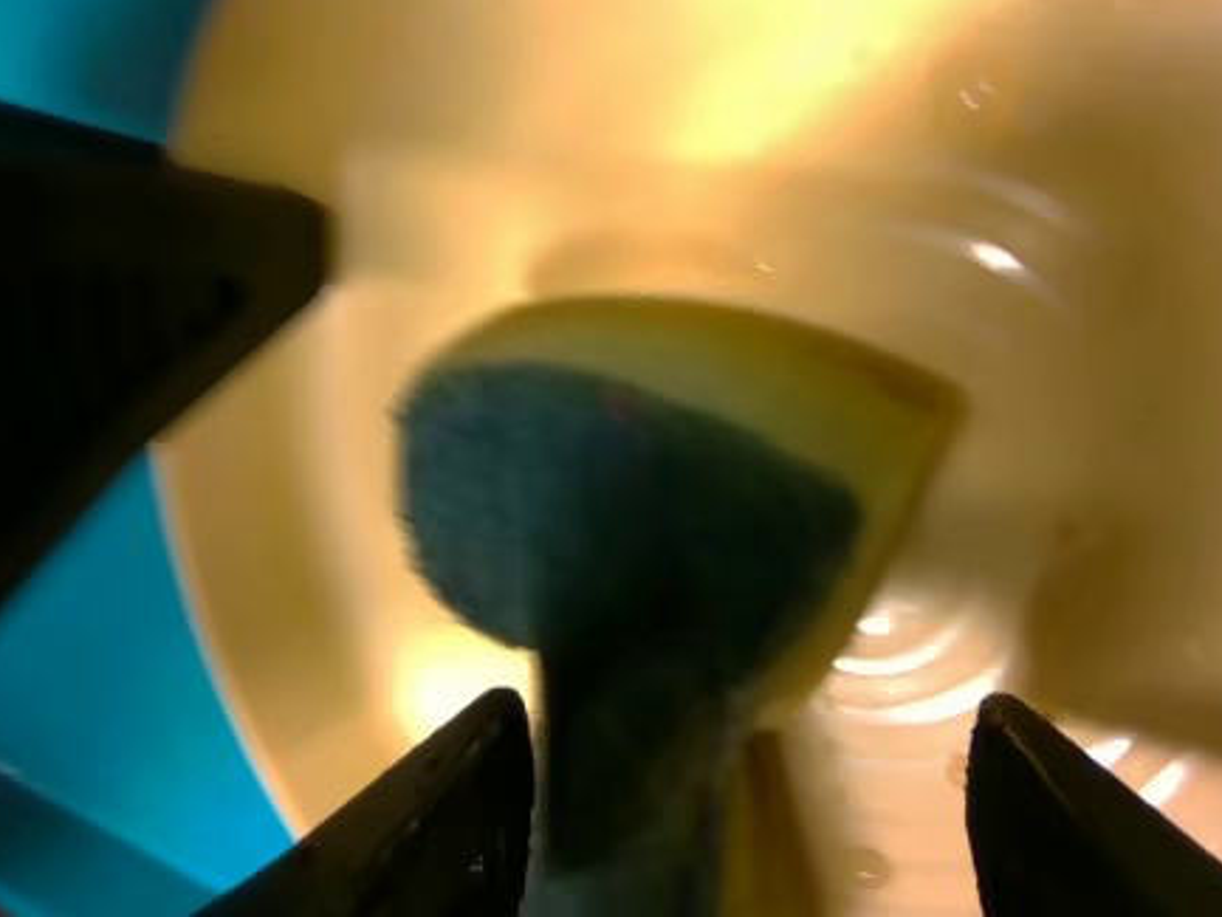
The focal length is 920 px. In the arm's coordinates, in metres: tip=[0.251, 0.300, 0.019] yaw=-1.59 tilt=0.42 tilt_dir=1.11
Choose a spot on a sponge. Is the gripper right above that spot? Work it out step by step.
Sponge: pixel (656, 492)
Spot straight below the gripper: (743, 741)
Error right in the picture ≈ -0.011 m
Error up in the picture ≈ 0.025 m
Picture right, in the arm's axes = (cos(yaw), sin(yaw)) = (cos(-1.59), sin(-1.59)) = (-0.019, -1.000)
Picture up, in the arm's axes = (-sin(yaw), cos(yaw)) = (1.000, -0.019)
Move = error right × picture right + error up × picture up = -0.011 × (-0.019, -1.000) + 0.025 × (1.000, -0.019) = (0.025, 0.011) m
New position = tip + move = (0.251, 0.300) + (0.025, 0.011) = (0.276, 0.311) m
Distance to move = √(0.025² + 0.011²) = 0.027 m
Lined up (within 0.02 m)? 0.027 ≥ 0.02, so no
